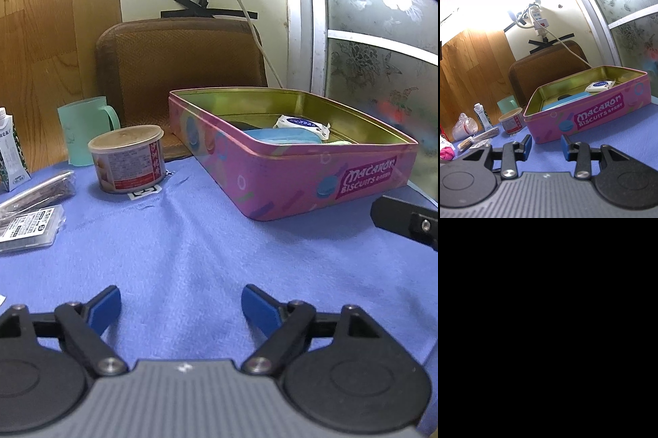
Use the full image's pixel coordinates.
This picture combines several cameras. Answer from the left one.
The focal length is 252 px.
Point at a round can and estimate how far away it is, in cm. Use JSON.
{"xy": [128, 158], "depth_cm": 24.1}
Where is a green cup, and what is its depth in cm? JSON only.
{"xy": [87, 129], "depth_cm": 32.9}
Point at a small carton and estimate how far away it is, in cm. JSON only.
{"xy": [5, 148], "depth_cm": 28.9}
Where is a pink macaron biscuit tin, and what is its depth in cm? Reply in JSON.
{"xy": [306, 175], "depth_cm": 18.7}
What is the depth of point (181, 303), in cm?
14.8
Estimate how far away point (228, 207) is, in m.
0.23
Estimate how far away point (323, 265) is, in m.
0.17
